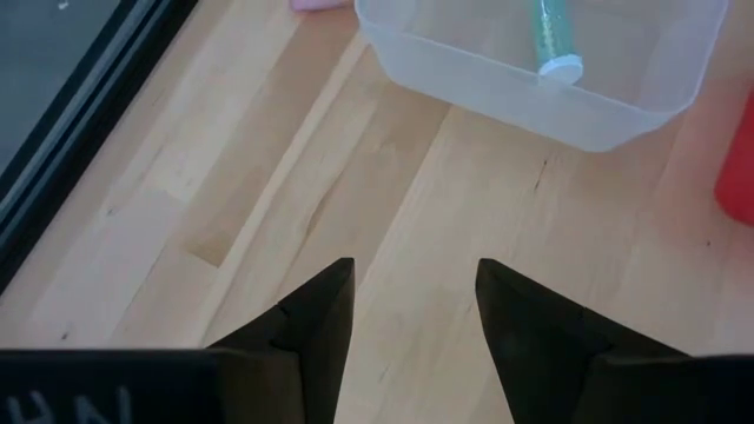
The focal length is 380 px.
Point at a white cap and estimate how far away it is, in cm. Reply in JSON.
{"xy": [563, 68], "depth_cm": 23.6}
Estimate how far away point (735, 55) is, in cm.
25.4
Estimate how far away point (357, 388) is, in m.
0.228
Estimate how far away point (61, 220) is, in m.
0.283
